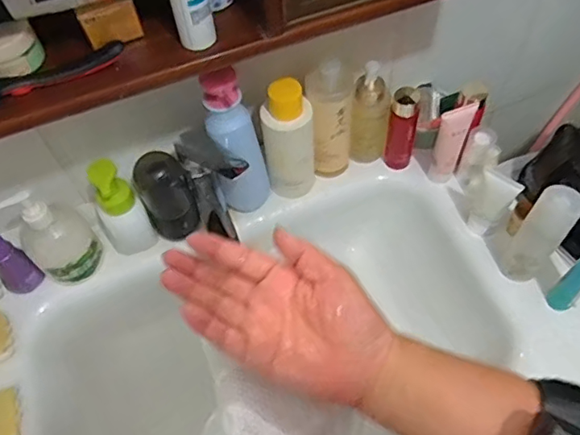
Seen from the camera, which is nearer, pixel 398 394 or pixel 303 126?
pixel 398 394

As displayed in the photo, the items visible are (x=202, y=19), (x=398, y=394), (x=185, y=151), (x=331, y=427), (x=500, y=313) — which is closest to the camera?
(x=398, y=394)

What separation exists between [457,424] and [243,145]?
48.8 centimetres

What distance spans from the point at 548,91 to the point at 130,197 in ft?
2.972

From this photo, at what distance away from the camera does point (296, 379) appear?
345mm

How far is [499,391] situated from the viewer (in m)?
0.326

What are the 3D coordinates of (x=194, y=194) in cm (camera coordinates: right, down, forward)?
(-12.2, -2.9, 68.2)

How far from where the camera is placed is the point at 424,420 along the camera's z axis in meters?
0.329

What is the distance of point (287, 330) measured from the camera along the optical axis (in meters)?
0.358

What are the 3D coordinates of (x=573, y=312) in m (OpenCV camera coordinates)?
(0.356, 0.120, 0.668)

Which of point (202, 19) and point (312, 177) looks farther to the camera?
point (312, 177)

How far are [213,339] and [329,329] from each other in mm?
80

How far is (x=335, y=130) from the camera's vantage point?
0.715m

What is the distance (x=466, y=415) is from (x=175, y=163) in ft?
1.537

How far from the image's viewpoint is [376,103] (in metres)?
0.725

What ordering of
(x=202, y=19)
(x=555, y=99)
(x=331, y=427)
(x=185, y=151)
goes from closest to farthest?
(x=331, y=427), (x=202, y=19), (x=185, y=151), (x=555, y=99)

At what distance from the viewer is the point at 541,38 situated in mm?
1046

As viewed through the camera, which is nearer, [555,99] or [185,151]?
[185,151]

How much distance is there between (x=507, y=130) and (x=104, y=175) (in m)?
0.939

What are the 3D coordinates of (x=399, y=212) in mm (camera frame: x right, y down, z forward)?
(169, -8, 826)

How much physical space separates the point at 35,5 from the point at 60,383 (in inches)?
18.66

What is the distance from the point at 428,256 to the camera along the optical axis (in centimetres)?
80.9

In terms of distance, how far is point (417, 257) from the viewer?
827 millimetres
